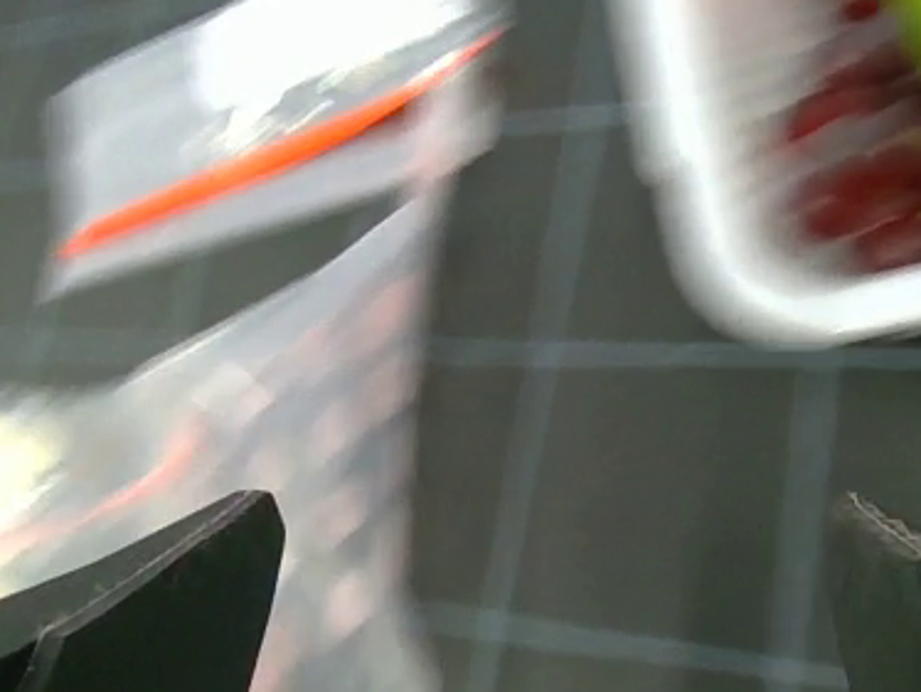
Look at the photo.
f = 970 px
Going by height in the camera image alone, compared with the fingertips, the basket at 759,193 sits higher.
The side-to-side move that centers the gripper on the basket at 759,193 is 5.7 centimeters right.
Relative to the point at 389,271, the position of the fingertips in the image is lower.
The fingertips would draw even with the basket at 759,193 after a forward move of 13.8 centimeters.
